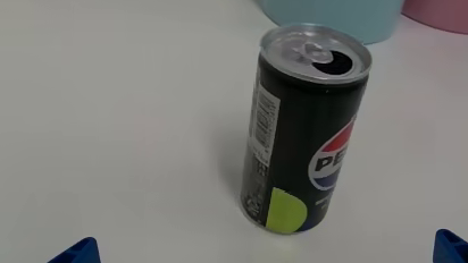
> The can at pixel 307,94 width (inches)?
Around 1.9 in, I'd say.
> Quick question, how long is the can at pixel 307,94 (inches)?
Best guess, 4.5 in.
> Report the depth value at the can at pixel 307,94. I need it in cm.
Close to 19.3 cm.
